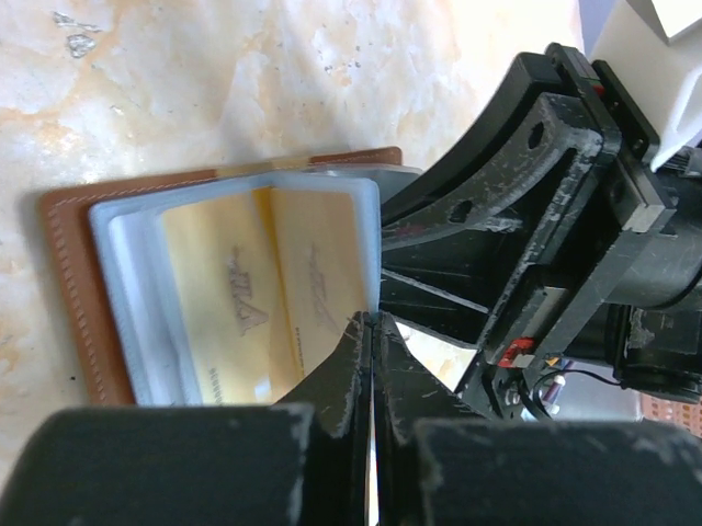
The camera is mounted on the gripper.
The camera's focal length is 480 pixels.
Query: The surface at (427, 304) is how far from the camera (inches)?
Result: 7.6 inches
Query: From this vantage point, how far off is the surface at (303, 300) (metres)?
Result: 0.186 metres
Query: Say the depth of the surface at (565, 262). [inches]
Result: 5.9 inches
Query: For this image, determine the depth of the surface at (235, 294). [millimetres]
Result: 181 millimetres
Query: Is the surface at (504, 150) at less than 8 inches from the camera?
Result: yep
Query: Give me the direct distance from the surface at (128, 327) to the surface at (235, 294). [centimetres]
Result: 4.0 centimetres
